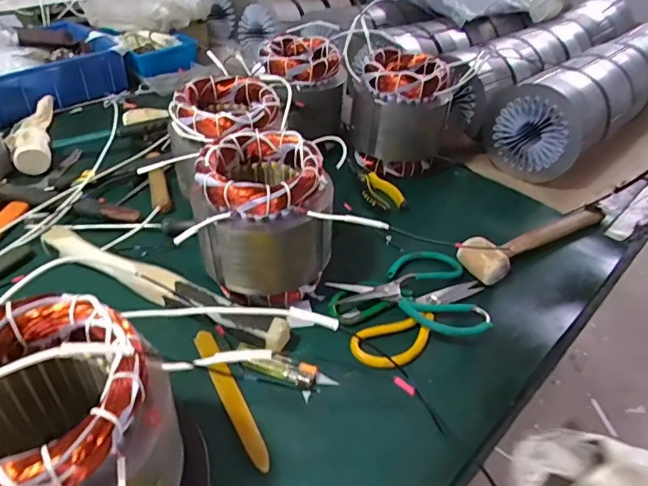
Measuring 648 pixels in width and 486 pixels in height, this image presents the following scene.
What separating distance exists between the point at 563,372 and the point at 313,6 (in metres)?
1.27

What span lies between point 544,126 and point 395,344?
1.528ft

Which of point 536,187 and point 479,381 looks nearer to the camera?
point 479,381

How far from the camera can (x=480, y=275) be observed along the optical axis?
593 millimetres

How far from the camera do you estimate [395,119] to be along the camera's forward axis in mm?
744

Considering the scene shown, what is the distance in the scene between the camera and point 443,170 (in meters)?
0.85

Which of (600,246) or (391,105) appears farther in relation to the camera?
(391,105)

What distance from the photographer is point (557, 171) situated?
78.5cm

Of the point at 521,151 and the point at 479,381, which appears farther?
the point at 521,151

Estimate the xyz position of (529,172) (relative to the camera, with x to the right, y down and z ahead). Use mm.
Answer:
(348, -119, 809)

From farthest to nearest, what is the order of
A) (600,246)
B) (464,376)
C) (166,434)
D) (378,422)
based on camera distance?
1. (600,246)
2. (464,376)
3. (378,422)
4. (166,434)

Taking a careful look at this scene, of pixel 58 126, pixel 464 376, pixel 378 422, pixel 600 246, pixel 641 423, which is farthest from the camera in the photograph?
pixel 641 423

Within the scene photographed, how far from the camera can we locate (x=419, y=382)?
48.1 cm

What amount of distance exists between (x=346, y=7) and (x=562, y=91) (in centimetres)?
66.6

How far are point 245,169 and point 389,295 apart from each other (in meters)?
0.22

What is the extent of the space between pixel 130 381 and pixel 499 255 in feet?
1.47

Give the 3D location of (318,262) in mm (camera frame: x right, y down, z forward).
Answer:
(-6, 22, 543)

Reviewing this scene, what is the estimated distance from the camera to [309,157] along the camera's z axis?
50.6 cm

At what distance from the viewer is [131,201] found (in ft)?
2.31

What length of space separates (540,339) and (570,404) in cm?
101.5

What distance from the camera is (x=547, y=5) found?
1.15 m

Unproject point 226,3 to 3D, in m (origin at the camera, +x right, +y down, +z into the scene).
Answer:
(-0.228, -0.562, 1.122)

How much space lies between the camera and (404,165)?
787 mm
